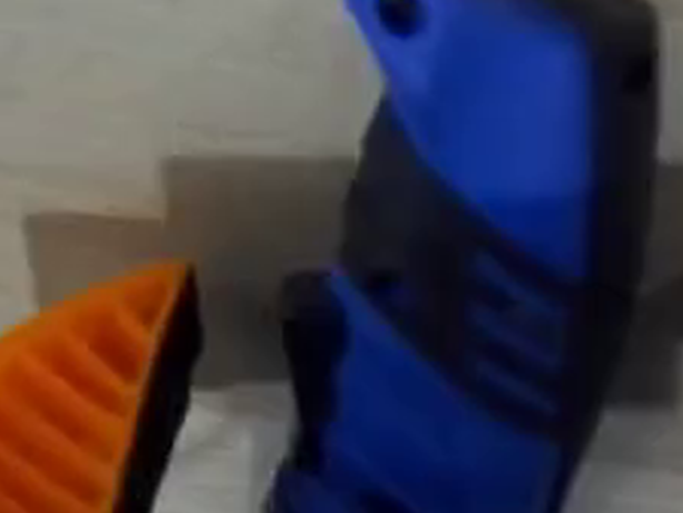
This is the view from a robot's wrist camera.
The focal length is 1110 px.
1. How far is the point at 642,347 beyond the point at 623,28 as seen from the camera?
The gap is 0.028 metres.
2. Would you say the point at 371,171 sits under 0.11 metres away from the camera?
no
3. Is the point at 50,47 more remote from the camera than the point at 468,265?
yes
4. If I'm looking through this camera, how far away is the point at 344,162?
I'd say 0.191 metres.
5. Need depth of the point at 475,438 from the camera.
I'd estimate 0.170 metres.
